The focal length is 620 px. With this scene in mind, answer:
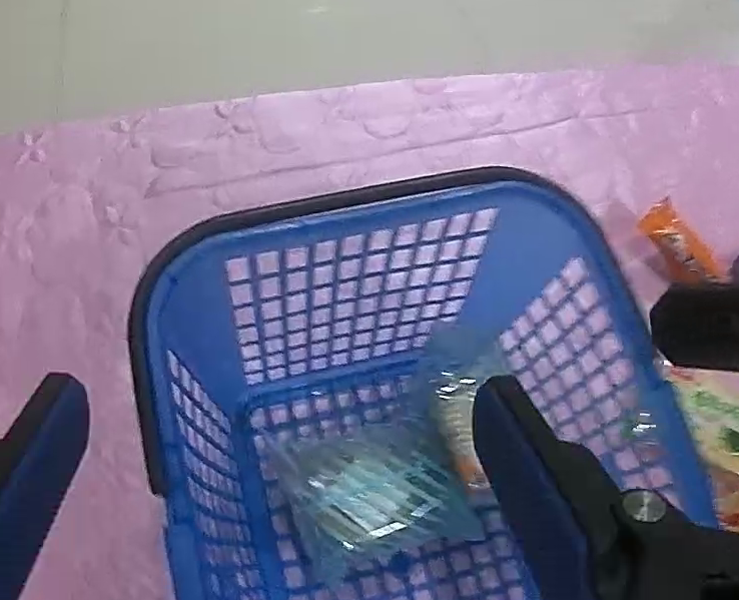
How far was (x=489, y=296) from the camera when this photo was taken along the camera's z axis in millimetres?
282

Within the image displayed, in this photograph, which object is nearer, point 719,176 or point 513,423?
point 513,423

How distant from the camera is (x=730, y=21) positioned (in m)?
1.276

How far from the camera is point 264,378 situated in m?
0.305

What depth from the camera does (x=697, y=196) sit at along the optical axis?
404mm

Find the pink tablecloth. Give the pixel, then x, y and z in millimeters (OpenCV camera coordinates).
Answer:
(28, 245), at (-204, -28, 327)

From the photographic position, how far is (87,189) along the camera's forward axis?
0.350 metres

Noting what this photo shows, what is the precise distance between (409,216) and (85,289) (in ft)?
0.652

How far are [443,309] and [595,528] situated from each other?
228mm

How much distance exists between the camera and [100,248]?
0.333 m

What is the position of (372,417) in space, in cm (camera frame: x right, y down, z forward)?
(0.2, 6.0, 31.0)

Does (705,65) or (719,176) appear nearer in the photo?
(719,176)

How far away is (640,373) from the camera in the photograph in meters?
0.208

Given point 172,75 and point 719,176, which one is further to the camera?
point 172,75

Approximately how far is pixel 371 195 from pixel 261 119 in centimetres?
19.7

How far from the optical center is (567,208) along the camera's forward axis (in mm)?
230

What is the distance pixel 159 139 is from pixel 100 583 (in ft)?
0.894

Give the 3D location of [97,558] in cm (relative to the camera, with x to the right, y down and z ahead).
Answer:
(-12.6, 13.1, 26.1)

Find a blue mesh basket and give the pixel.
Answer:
(158, 304)
